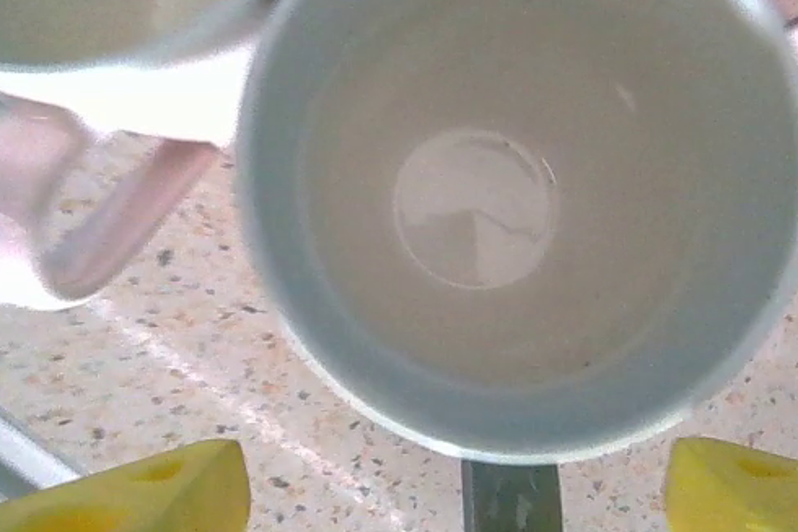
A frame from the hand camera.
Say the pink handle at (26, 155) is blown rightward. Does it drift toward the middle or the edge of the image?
The middle.
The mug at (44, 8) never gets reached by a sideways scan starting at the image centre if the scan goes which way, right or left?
Right.
